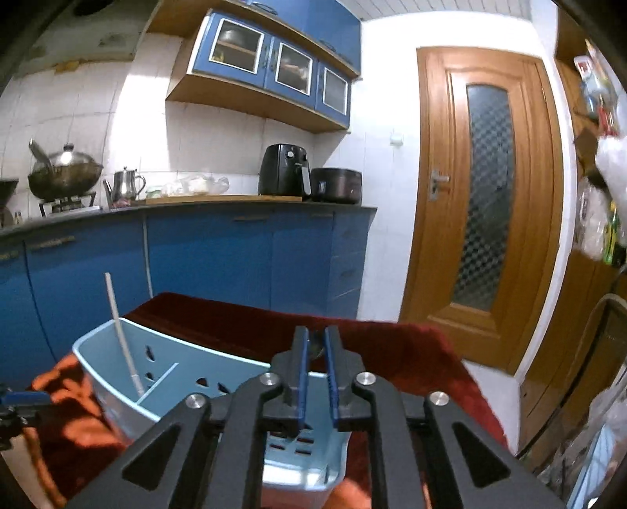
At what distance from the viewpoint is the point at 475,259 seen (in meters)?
1.07

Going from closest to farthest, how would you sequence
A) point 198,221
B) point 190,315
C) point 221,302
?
point 190,315 → point 221,302 → point 198,221

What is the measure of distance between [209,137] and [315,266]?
87.0 cm

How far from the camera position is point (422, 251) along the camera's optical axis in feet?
4.09

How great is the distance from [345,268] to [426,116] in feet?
3.34

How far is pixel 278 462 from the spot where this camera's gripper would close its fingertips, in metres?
0.14

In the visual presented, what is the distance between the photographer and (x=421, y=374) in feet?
0.87

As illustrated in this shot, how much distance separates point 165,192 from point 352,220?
0.93 meters

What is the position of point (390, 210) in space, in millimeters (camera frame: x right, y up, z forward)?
(456, 368, 1349)

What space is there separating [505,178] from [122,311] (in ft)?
5.45

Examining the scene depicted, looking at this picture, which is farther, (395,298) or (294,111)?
(395,298)

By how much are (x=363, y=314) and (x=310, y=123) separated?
4.304ft

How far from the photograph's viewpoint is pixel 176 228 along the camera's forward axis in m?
0.59

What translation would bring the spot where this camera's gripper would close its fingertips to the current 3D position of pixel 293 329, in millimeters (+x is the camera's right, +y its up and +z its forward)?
(-35, -56, 248)

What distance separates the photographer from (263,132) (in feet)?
4.08

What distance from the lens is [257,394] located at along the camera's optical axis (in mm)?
68

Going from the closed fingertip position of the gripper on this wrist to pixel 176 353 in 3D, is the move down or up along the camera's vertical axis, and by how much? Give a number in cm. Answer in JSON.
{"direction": "down", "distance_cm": 2.2}

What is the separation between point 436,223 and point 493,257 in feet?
1.22

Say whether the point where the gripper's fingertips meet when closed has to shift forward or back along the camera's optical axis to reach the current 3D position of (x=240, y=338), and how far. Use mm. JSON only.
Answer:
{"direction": "forward", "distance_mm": 205}

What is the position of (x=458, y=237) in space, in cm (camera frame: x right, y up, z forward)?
(76.8, 18.5, 110.5)

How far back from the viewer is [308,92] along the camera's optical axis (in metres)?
1.03

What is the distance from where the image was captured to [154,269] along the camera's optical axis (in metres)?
0.56

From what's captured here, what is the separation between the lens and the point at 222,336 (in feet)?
1.09

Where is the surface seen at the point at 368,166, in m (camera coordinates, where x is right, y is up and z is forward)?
(0.339, 0.655, 1.377)

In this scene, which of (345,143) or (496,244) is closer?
(496,244)

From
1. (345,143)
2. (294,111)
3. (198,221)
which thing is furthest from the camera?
(345,143)

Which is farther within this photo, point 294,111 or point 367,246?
point 367,246
